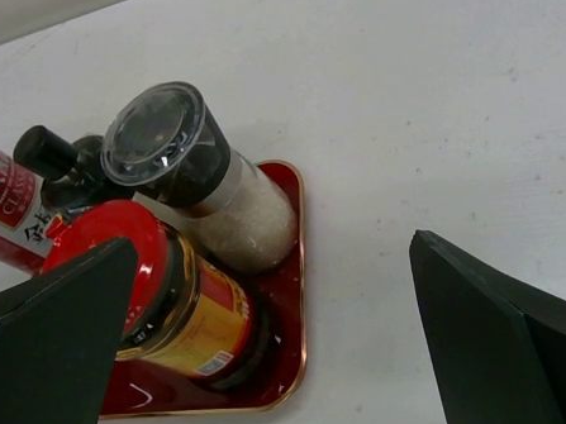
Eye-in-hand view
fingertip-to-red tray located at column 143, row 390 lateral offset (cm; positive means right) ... -9
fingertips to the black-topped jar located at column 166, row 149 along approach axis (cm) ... 8
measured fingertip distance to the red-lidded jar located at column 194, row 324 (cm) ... 10
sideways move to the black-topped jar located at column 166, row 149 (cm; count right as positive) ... -5
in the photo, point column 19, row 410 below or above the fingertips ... below
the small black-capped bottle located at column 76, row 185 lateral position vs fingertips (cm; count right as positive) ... -11
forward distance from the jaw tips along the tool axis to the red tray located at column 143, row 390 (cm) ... 2
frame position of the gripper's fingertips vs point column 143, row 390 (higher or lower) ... higher
